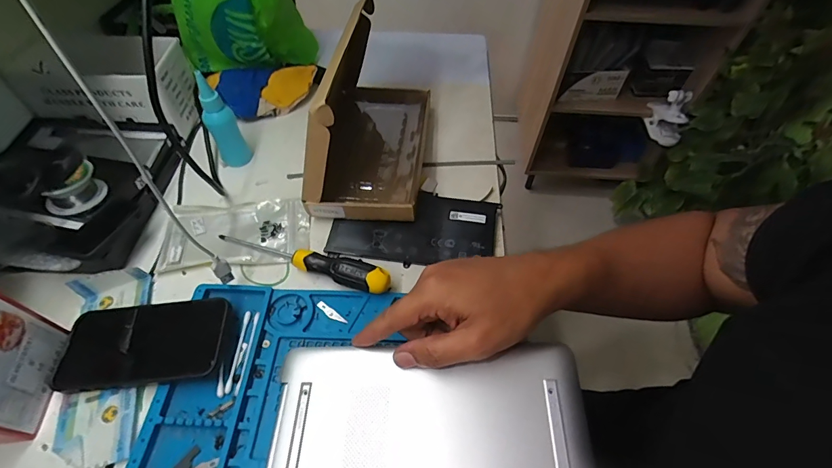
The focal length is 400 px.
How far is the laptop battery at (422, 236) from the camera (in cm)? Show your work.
Edges: (333, 220), (495, 239)
Real size ≈ 18.4 cm
Apparent size = √((495 - 333)² + (239 - 220)²) = 163 px
Depth = focal length · real size / apparent size = 400 · 18.4 / 163 = 45.2 cm
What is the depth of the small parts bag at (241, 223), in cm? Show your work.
Edges: (163, 240), (309, 228)
Real size ≈ 16.5 cm
Apparent size = √((309 - 163)² + (240 - 228)²) = 146 px
Depth = focal length · real size / apparent size = 400 · 16.5 / 146 = 45.2 cm
